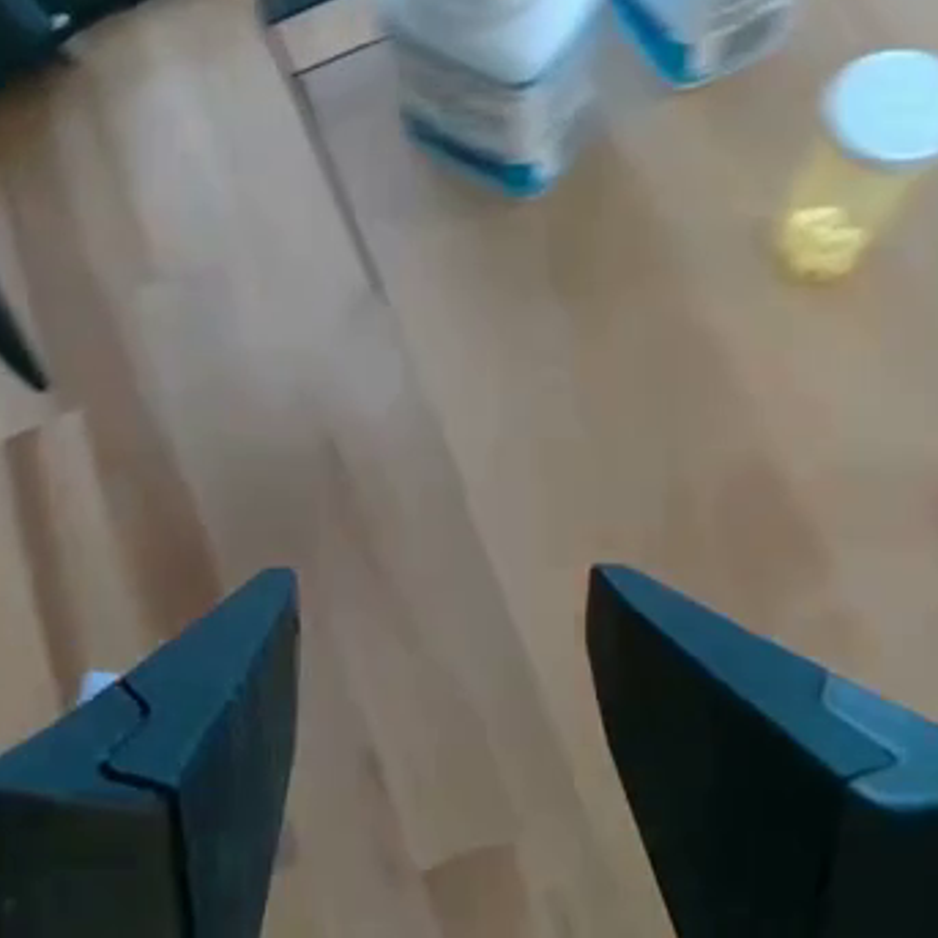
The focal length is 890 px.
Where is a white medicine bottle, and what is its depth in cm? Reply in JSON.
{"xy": [485, 15], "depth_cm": 19.6}
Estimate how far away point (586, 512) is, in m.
0.231
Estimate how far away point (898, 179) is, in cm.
18.4
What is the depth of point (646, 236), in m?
0.247
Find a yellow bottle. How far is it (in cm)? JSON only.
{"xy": [898, 91], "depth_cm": 18.1}
